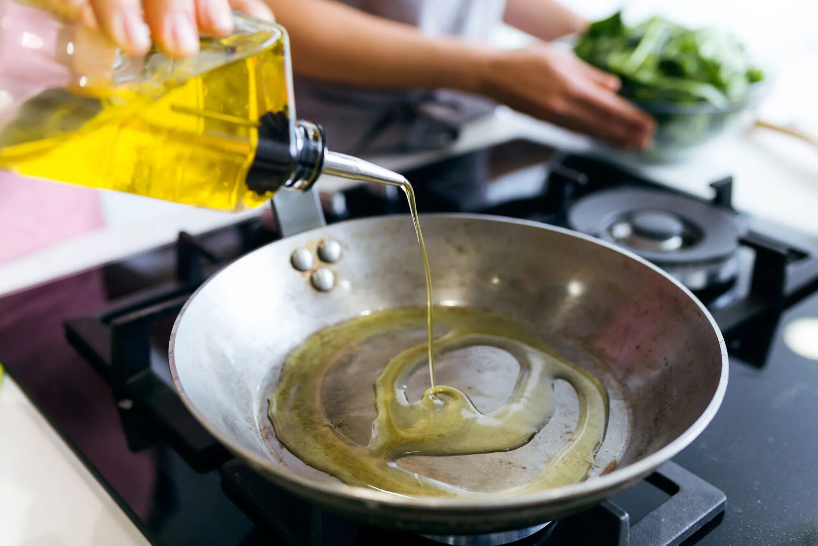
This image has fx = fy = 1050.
[request] how big is the burner cap near (664, 231) lengthwise
(Unit: mm) Just the number.
[reply] 115
